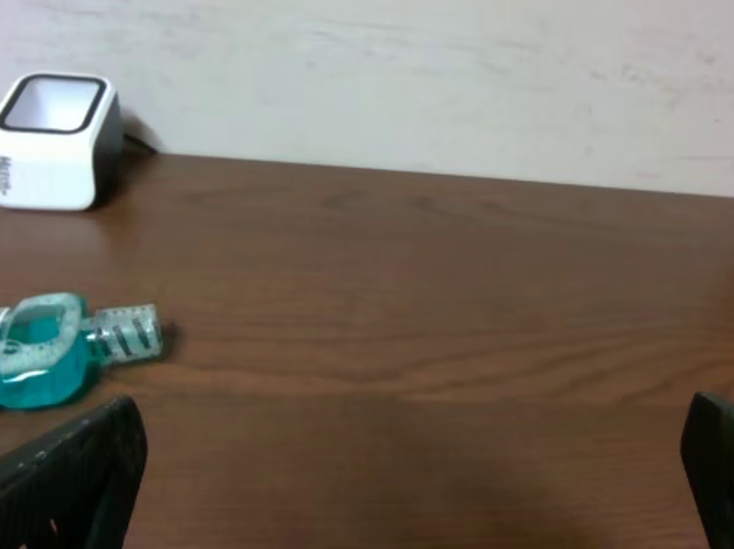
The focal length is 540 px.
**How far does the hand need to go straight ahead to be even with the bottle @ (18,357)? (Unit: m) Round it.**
Only counting the approach direction, the bottle @ (18,357) is forward of the fingertip plane by 0.14 m.

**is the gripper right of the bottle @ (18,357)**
yes

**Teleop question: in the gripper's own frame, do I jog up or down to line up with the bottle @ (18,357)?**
In gripper coordinates, the vertical direction toward the bottle @ (18,357) is down.

